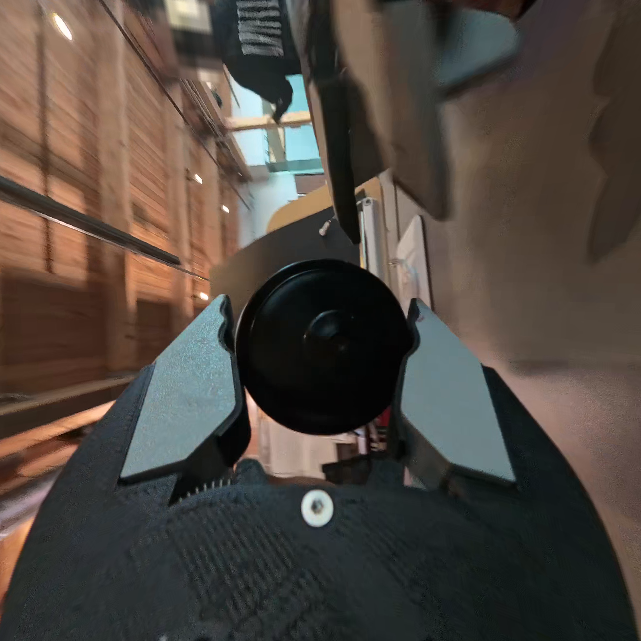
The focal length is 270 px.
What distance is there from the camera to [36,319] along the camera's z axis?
233.2cm

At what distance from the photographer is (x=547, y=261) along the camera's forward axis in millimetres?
185

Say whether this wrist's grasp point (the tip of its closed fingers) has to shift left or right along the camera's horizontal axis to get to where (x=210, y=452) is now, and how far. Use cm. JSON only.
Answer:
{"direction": "left", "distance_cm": 2.6}

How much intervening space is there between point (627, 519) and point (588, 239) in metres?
0.153

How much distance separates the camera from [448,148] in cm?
32.3

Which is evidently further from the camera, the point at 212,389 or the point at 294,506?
the point at 212,389

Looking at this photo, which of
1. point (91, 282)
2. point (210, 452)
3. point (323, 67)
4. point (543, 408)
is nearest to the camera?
point (210, 452)

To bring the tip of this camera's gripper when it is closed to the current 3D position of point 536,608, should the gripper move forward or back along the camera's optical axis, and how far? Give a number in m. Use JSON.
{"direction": "back", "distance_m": 0.113}

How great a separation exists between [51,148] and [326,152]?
3.814 meters

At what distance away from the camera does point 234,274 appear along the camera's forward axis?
1.935ft

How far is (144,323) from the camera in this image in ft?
11.928

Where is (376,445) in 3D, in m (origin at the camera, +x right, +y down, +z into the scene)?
(0.342, 0.763, 1.637)

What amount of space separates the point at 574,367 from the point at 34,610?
0.789 feet

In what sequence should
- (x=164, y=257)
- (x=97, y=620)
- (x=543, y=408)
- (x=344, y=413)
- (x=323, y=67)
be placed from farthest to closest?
(x=164, y=257)
(x=543, y=408)
(x=323, y=67)
(x=344, y=413)
(x=97, y=620)

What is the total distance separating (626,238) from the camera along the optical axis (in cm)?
13.5

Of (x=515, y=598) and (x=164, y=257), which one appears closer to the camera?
(x=515, y=598)

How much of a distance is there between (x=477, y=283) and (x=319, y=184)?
2.871 meters

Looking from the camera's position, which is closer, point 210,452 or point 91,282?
point 210,452

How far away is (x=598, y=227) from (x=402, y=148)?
0.136m

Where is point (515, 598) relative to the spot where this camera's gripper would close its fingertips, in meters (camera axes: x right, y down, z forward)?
(0.029, 0.056, -0.112)

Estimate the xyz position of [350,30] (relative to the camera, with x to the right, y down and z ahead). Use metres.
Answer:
(0.011, -0.106, 0.098)

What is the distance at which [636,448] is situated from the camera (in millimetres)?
136

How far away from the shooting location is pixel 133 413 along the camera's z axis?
71 millimetres

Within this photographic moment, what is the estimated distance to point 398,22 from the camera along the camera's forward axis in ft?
0.267

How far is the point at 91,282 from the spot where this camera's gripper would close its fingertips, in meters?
3.678

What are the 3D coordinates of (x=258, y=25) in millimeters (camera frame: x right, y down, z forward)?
(-313, -1492, 1360)

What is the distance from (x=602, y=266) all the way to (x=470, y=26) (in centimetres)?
13.6
